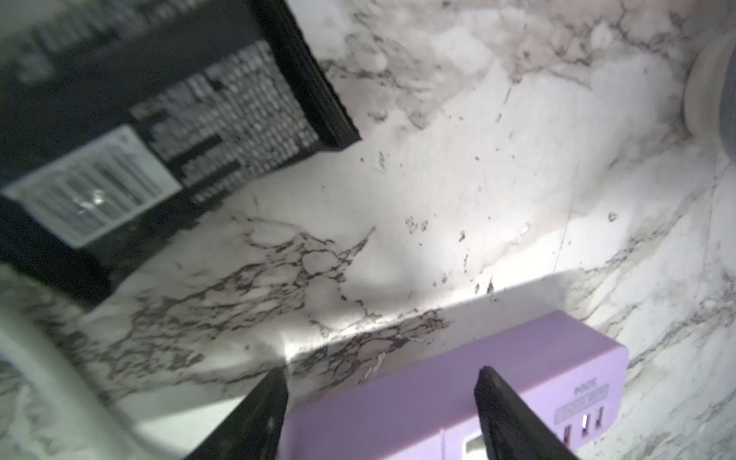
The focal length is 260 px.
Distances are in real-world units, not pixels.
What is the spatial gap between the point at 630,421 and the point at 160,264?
31.5cm

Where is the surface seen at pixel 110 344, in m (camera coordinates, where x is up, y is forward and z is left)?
(-0.029, 0.072, 0.075)

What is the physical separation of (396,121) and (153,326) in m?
0.09

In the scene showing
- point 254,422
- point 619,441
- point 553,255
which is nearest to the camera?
point 254,422

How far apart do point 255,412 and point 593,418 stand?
0.14 m

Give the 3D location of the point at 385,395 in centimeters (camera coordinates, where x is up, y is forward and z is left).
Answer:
(-5.9, 10.1, -0.4)

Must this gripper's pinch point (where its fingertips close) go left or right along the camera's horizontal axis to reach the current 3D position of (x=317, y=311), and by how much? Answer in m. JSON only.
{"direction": "left", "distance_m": 0.021}

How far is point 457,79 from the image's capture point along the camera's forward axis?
8.9 centimetres

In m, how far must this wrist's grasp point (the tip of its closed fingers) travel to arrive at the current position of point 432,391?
0.02

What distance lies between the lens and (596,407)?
4.53 inches

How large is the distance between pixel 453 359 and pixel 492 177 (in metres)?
0.07

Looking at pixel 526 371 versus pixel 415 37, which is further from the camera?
pixel 526 371

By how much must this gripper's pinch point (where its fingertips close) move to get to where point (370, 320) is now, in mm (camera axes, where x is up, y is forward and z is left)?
(19, 4, 2)

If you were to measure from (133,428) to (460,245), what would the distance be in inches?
4.88

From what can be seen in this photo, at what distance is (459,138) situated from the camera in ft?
0.31

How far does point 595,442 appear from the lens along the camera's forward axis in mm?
187

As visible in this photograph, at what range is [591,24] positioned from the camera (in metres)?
0.10

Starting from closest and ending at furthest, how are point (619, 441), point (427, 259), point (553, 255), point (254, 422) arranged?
point (254, 422)
point (427, 259)
point (553, 255)
point (619, 441)

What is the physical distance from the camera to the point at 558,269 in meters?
0.13

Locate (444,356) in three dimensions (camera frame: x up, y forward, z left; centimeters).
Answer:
(-5.1, 11.5, -3.0)

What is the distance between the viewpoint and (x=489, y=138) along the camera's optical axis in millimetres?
98

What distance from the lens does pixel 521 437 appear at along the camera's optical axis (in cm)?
6.3

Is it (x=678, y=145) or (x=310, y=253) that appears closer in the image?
(x=310, y=253)

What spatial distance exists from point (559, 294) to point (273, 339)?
13.8 centimetres

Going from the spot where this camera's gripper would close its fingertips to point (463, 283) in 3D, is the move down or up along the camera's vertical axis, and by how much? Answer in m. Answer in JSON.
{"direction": "up", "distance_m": 0.031}

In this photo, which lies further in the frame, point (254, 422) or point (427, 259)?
point (427, 259)

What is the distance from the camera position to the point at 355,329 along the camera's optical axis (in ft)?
0.32
